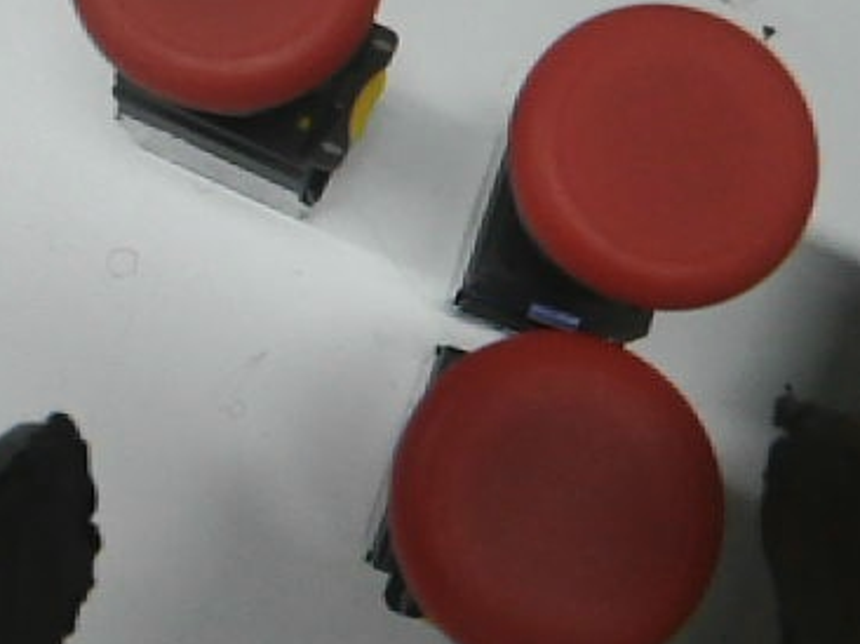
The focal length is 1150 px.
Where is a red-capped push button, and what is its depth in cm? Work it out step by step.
Pixel: (663, 142)
Edges: (508, 156), (816, 156)
Apparent size = 816 − 508 = 308 px
True size ≈ 3.8 cm
Depth = focal length × true size ÷ apparent size = 1150 × 3.8 ÷ 308 = 14.2 cm
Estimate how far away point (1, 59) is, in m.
0.209
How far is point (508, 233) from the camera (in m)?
0.174
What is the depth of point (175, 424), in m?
0.200
